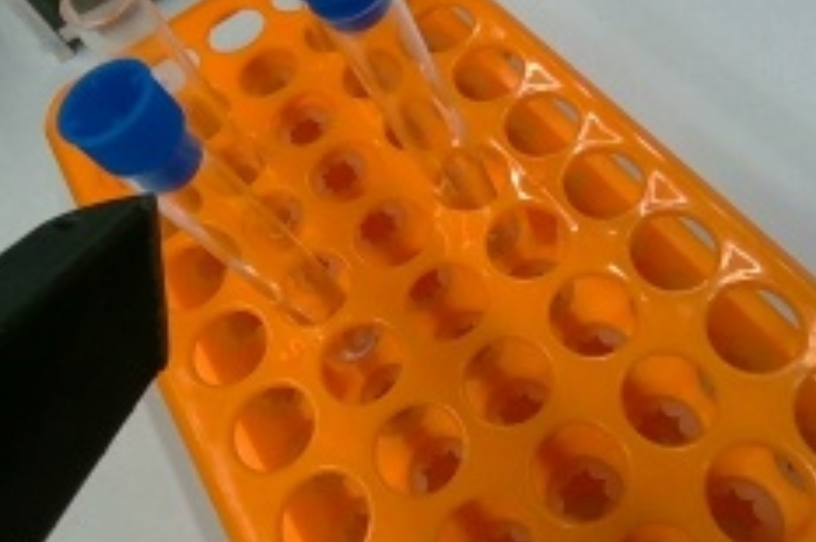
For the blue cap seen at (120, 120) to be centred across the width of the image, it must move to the right.
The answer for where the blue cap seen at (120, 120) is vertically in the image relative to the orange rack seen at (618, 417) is up.
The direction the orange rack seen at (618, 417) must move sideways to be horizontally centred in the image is left.
